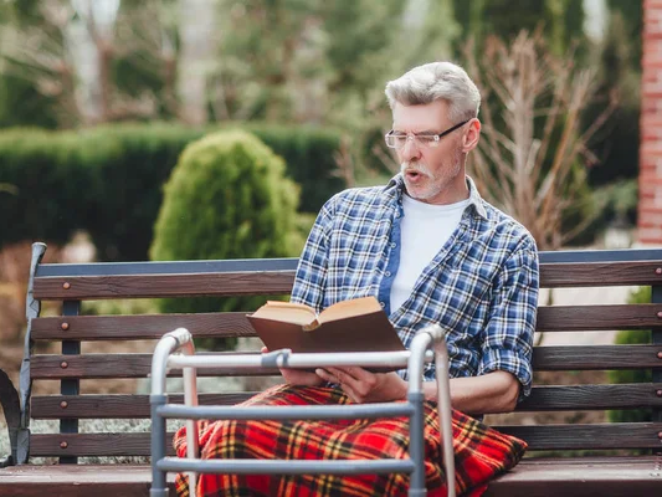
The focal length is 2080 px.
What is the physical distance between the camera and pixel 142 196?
2225cm

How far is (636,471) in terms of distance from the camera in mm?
5602

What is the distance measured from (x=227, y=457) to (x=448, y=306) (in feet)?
3.82

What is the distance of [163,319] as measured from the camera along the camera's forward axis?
671cm

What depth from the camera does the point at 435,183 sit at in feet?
20.1

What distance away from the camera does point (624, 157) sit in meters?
33.7

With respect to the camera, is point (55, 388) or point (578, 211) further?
point (578, 211)

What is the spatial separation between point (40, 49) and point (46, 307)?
17918 mm

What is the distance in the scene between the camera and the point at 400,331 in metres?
5.97

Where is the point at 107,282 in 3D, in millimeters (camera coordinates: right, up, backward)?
(-732, -112, -6817)

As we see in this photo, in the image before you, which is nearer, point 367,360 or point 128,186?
point 367,360

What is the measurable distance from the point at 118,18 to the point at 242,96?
9.43 feet

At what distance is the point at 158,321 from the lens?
6.71m

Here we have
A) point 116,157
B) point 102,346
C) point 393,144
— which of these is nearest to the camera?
point 393,144

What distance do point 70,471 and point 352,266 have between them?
41.3 inches

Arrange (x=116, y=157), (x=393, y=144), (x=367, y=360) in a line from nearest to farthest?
(x=367, y=360), (x=393, y=144), (x=116, y=157)

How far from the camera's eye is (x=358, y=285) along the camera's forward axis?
6.12 metres

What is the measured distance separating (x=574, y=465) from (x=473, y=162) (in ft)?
19.7

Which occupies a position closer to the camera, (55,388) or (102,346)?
(55,388)

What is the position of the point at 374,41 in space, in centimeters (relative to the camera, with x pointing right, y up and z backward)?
(76, 360, -3624)

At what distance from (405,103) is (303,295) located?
0.67m

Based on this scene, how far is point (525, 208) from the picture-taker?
431 inches

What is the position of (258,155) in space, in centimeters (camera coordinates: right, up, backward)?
(-45, 58, -1314)
